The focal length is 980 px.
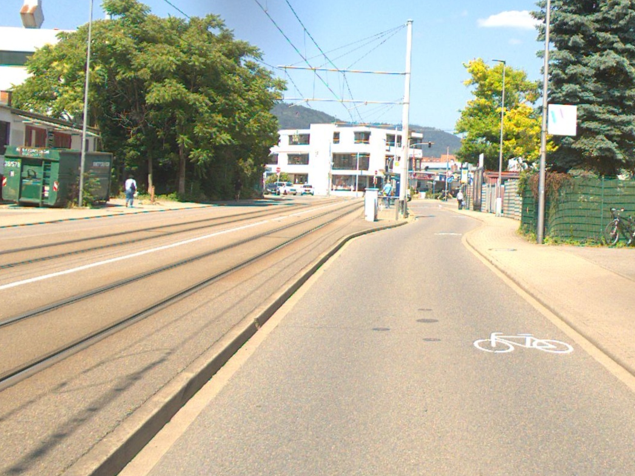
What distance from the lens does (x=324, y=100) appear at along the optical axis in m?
53.1

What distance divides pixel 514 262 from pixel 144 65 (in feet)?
152

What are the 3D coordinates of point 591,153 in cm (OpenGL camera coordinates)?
(988, 289, -3454)

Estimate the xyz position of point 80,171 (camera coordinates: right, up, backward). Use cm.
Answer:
(-1058, 286, -4540)

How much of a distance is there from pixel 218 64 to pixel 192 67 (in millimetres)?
4193

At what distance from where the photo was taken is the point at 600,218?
2691 centimetres

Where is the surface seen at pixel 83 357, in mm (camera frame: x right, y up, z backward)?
(-1847, -898, -8091)

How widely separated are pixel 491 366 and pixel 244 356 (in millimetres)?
2239

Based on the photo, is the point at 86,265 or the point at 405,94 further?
the point at 405,94

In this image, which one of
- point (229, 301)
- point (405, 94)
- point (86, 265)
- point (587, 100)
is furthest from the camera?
point (405, 94)

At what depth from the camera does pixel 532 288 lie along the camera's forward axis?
14847 millimetres

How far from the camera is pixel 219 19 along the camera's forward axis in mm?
65302

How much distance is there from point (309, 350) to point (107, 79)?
5715 centimetres

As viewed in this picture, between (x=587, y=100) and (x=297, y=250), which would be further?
(x=587, y=100)

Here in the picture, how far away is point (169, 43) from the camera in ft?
210

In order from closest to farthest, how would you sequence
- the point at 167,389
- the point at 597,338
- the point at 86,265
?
1. the point at 167,389
2. the point at 597,338
3. the point at 86,265

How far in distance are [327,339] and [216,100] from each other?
5421 centimetres

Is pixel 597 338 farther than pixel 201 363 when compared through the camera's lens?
Yes

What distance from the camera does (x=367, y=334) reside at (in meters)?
10.5

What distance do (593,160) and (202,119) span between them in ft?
109

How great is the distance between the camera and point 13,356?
26.5 feet

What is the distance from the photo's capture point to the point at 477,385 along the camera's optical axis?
7.85 m

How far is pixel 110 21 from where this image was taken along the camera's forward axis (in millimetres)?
73563
